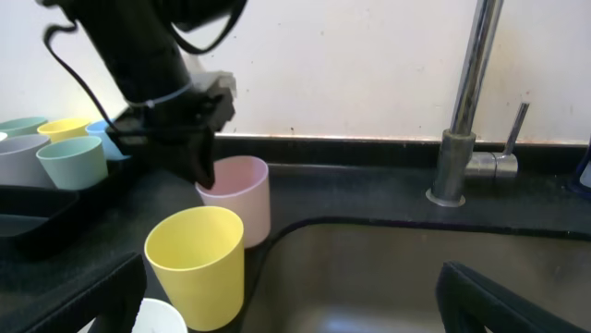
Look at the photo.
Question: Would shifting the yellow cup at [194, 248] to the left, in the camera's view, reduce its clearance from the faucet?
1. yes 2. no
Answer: 2

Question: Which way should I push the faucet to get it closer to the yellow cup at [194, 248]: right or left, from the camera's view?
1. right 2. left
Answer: 2

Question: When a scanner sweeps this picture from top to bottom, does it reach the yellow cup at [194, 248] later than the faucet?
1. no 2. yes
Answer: 2

